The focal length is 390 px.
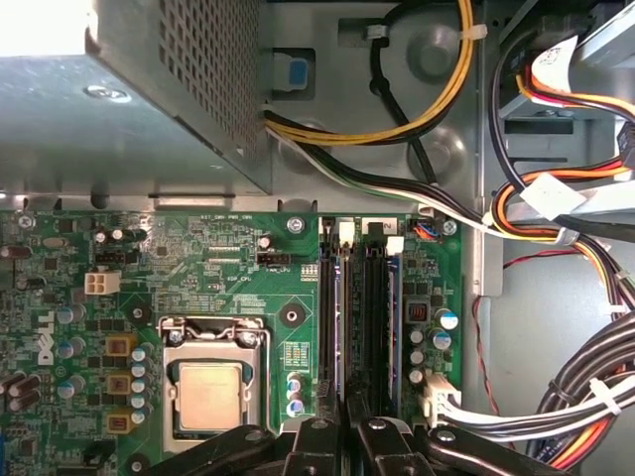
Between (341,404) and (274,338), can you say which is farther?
(274,338)

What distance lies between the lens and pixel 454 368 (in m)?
0.18

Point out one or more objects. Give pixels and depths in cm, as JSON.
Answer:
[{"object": "green motherboard", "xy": [229, 258], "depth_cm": 18.9}, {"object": "processor socket", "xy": [210, 392], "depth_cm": 18.3}]

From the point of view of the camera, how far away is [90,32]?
0.154ft

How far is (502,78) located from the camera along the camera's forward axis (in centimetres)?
18.0

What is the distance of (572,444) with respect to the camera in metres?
0.14

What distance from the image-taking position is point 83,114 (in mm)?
70

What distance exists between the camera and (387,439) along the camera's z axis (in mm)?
99

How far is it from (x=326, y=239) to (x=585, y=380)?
11.1 cm

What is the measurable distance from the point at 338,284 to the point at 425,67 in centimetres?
11.8

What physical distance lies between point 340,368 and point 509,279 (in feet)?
0.34

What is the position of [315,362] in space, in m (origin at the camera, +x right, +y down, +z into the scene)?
(-0.001, 0.056, 0.184)

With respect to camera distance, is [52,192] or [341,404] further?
[52,192]

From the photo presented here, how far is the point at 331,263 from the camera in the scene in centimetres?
18.0

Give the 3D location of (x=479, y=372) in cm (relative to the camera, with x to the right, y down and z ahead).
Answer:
(8.1, 6.4, 19.4)

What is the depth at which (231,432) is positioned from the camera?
0.332 feet

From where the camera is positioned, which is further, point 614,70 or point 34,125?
point 614,70

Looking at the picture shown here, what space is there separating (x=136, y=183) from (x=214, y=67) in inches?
3.23
